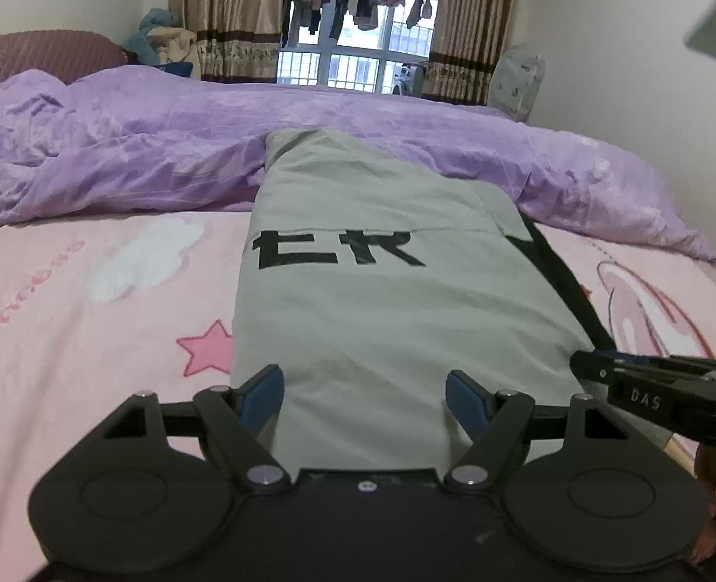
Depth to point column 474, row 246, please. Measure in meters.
0.246 m.
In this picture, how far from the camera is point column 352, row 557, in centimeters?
4.0 cm.
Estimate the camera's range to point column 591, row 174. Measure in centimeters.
52.6 cm.
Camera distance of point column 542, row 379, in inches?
6.5 in.
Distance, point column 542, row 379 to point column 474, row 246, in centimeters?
11.6 cm.
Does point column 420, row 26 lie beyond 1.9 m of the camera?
Yes.
